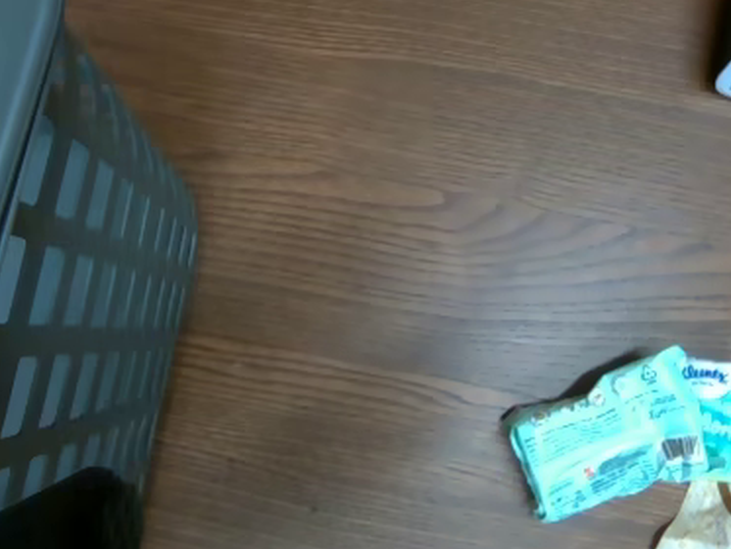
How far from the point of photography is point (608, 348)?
0.406 metres

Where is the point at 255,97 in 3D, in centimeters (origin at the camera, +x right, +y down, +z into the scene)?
(-7.2, -12.0, 44.1)

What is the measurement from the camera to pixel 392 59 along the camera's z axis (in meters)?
0.438

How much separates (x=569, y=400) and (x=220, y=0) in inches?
13.95

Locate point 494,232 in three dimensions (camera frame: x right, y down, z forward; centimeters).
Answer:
(8.7, -2.8, 42.0)

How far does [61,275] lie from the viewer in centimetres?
22.5

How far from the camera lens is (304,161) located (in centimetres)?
43.4

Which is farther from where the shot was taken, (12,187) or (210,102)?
(210,102)

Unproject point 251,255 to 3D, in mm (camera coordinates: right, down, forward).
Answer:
(-73, -12, 429)

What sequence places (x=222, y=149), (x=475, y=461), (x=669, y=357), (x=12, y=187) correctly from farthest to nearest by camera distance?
(x=222, y=149), (x=475, y=461), (x=669, y=357), (x=12, y=187)

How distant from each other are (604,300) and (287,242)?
214mm

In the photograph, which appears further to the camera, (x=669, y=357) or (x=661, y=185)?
(x=661, y=185)

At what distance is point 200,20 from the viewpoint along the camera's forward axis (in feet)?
1.477

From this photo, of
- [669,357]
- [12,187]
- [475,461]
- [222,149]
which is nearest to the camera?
[12,187]

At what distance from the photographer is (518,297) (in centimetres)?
41.4

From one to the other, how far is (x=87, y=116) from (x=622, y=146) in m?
0.335

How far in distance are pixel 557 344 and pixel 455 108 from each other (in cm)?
17.3

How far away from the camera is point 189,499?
415mm

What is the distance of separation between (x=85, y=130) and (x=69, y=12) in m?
0.290

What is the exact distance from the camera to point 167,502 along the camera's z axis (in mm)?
415

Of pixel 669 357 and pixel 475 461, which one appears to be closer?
pixel 669 357

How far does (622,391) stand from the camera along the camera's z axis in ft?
1.213

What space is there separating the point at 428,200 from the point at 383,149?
0.046 metres
